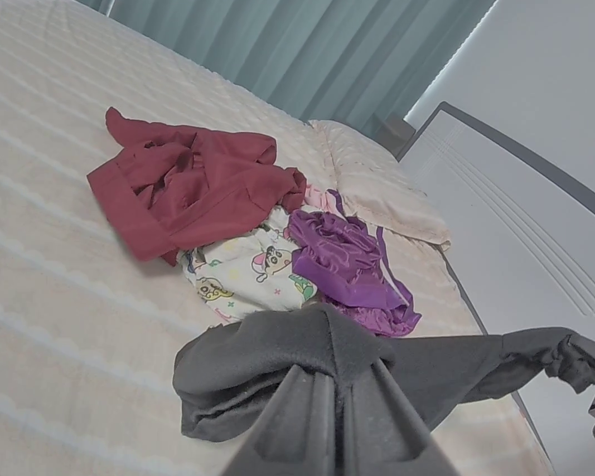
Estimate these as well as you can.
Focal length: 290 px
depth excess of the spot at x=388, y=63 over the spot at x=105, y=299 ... 1.056 metres
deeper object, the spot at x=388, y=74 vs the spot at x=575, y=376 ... the spot at x=388, y=74
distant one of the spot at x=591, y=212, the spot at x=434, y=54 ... the spot at x=434, y=54
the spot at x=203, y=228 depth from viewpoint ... 0.357 metres
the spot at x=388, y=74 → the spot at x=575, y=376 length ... 1.632 metres
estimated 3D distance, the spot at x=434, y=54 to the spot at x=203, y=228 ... 1.629 metres
